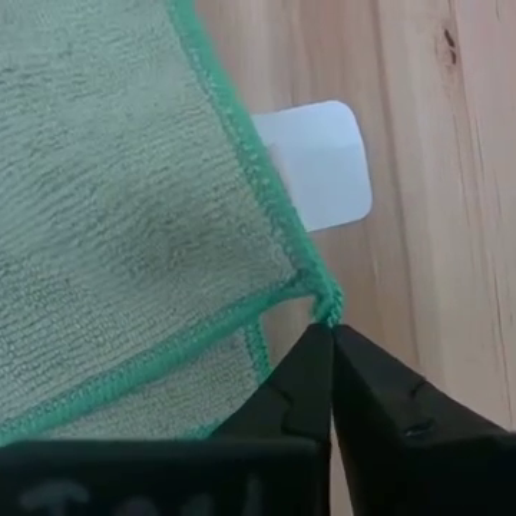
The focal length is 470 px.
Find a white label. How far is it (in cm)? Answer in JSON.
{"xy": [317, 165], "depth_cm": 13.3}
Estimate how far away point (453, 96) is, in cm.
14.4
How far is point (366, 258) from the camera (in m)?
0.138
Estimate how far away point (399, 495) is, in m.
0.065
